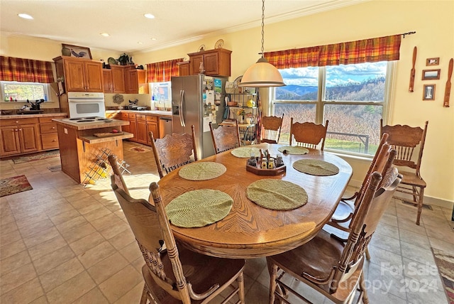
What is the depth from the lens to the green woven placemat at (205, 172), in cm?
175.9
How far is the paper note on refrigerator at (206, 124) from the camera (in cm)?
455.1
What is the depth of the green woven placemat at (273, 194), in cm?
135.6
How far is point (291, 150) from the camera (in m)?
2.47
